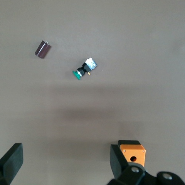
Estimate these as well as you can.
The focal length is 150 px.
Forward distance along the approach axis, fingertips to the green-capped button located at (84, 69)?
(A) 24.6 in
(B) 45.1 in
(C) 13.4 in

(C) 13.4 in

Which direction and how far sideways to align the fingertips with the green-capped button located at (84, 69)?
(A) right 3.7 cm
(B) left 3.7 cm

(A) right 3.7 cm

